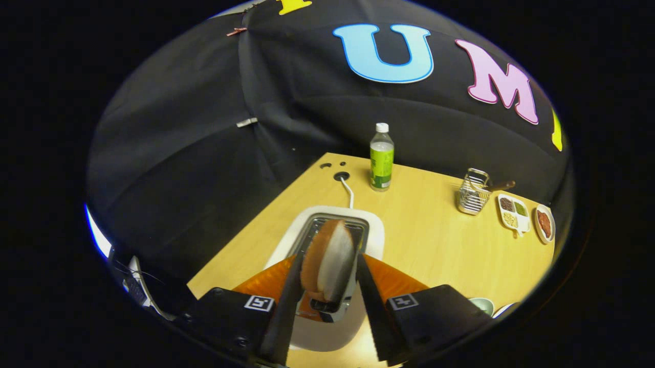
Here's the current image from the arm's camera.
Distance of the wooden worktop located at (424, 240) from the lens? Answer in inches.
12.3

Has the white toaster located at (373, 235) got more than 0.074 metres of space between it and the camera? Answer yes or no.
yes

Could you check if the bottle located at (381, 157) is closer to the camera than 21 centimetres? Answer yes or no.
no

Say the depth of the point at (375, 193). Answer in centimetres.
46.1

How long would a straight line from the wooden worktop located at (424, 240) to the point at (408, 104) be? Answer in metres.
0.454

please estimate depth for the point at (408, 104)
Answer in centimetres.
42.5

